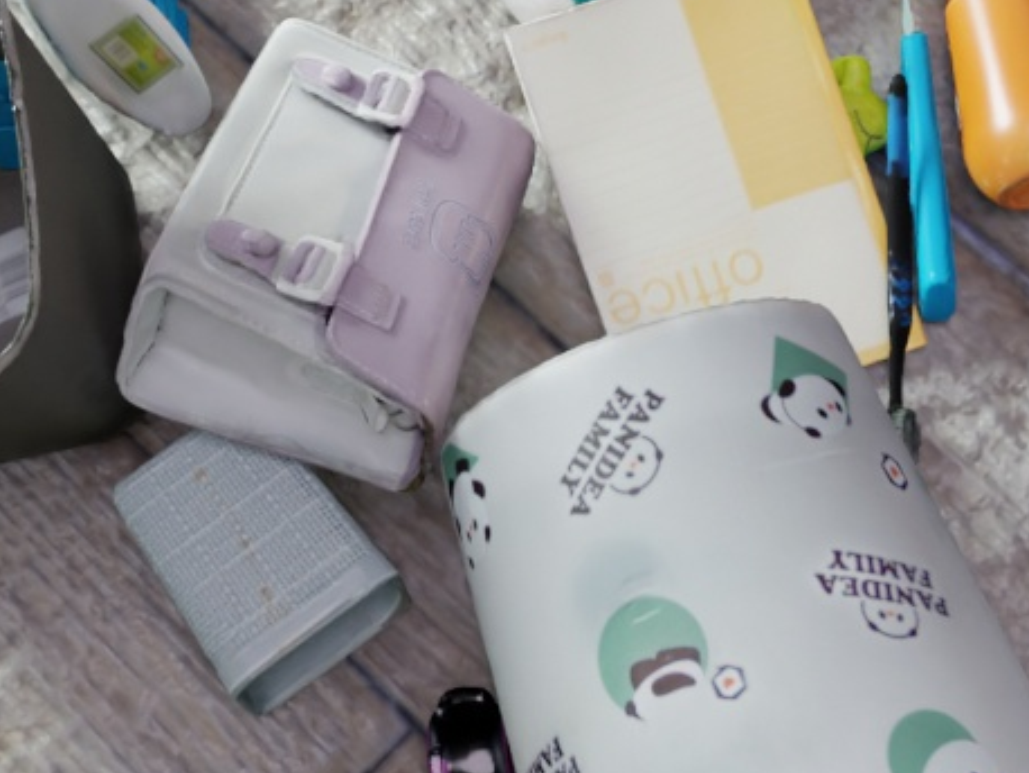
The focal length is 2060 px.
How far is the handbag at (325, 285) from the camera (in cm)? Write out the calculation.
Edges: (385, 55), (251, 446)
Physical size across the line of sight ≈ 18.7 cm
Size in the image = √((385 - 251)² + (446 - 55)²) = 413 px
Depth = focal length × physical size / size in the image = 2060 × 18.7 / 413 = 93.3 cm
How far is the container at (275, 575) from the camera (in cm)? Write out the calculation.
Edges: (173, 441), (335, 665)
Physical size across the line of sight ≈ 12.5 cm
Size in the image = √((335 - 173)² + (665 - 441)²) = 276 px
Depth = focal length × physical size / size in the image = 2060 × 12.5 / 276 = 93.3 cm
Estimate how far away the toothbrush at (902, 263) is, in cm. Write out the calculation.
Edges: (898, 73), (907, 450)
Physical size across the line of sight ≈ 17.6 cm
Size in the image = √((907 - 898)² + (450 - 73)²) = 377 px
Depth = focal length × physical size / size in the image = 2060 × 17.6 / 377 = 96.2 cm
